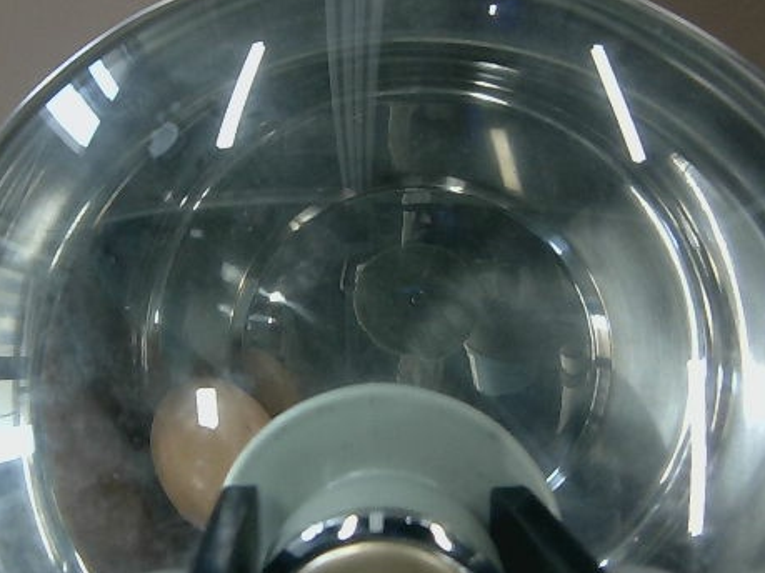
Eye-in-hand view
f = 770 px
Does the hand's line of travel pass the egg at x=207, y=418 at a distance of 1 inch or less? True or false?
false
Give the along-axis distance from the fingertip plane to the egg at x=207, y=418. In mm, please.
about 95 millimetres
